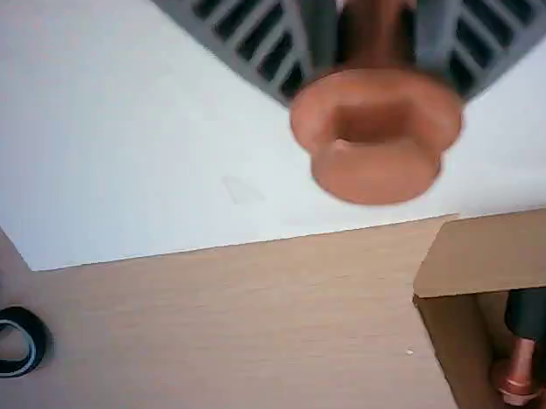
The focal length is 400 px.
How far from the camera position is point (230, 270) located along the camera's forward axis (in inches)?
9.46

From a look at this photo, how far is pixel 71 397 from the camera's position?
0.209m

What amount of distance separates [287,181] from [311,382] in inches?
4.87

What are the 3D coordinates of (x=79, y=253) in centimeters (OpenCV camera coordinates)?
(-11.0, 2.8, 22.4)

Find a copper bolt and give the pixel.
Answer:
[374,135]

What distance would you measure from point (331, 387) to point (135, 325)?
124 millimetres

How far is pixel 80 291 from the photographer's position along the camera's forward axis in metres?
0.216

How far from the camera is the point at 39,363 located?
0.685 feet

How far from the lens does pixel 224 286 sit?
241 mm

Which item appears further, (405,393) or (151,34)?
(405,393)

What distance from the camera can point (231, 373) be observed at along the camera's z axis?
0.227 meters

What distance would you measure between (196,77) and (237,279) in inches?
4.68

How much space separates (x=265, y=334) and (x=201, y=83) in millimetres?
149

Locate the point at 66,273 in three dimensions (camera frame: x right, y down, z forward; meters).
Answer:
(-0.113, 0.038, 0.218)

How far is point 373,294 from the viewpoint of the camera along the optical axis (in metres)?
0.245

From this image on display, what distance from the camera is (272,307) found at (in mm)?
245
